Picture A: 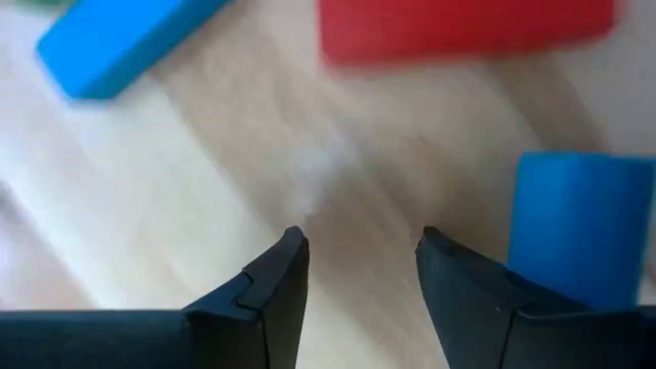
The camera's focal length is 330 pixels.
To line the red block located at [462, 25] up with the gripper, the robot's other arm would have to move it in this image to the left.
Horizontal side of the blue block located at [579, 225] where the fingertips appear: left
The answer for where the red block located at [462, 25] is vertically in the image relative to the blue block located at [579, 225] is up.
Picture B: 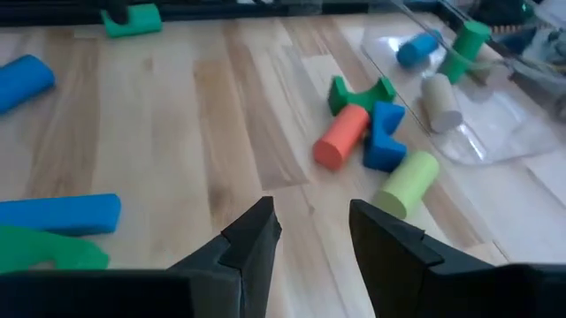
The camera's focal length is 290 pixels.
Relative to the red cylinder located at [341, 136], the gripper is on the left.
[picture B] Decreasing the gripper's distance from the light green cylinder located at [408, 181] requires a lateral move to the right.
